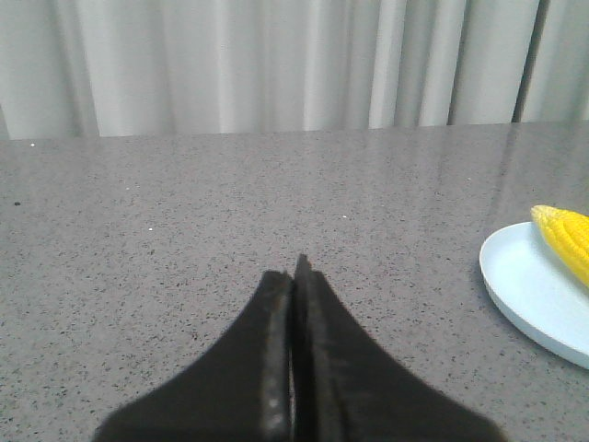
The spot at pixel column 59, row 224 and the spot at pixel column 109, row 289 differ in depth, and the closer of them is the spot at pixel column 109, row 289.
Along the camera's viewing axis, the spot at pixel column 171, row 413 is 5.9 cm out.
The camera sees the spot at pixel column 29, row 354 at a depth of 30.8 cm.
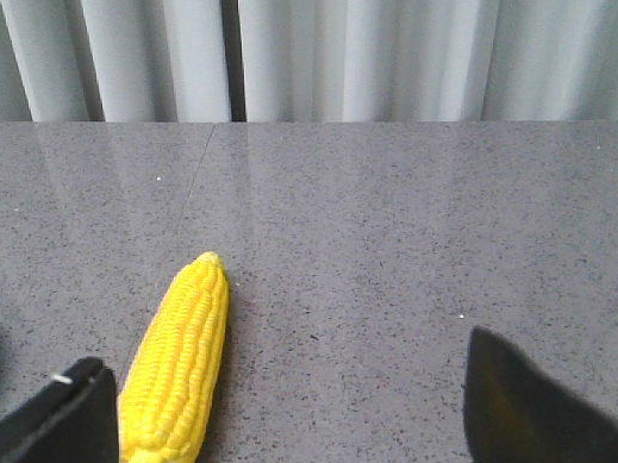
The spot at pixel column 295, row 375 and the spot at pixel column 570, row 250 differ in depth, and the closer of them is the spot at pixel column 295, row 375.
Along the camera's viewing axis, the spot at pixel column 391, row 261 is 47.0 cm out.
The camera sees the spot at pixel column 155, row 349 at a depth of 32.6 cm.
